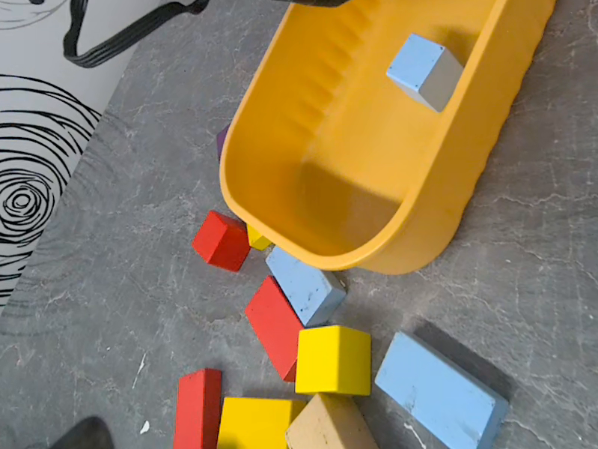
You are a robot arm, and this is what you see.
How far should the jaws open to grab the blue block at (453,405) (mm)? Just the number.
30
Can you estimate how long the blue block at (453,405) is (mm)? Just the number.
61
